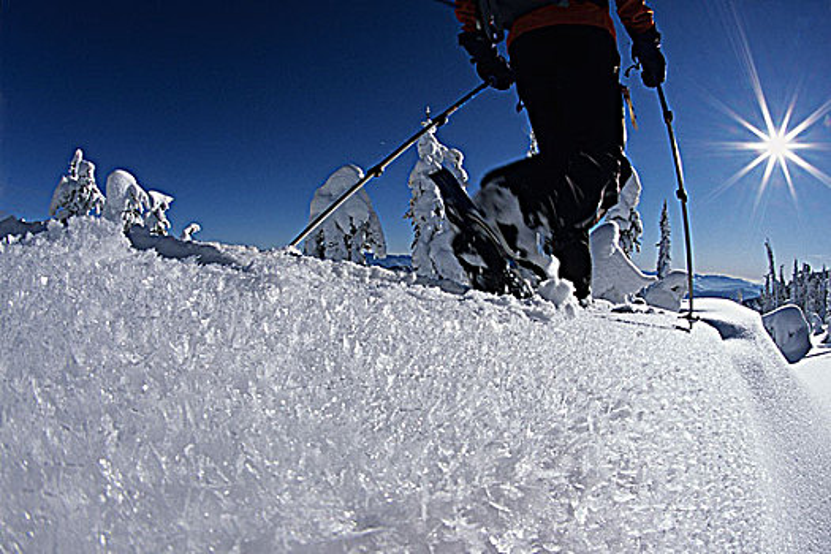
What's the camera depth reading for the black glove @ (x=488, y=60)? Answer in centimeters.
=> 191.0
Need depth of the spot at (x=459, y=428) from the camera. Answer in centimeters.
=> 59.7
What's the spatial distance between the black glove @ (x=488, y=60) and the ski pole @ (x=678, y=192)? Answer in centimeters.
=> 87.3
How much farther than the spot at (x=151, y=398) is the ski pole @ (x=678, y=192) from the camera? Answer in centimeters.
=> 138.5
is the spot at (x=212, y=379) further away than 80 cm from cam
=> no
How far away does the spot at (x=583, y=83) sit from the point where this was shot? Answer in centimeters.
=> 159.5
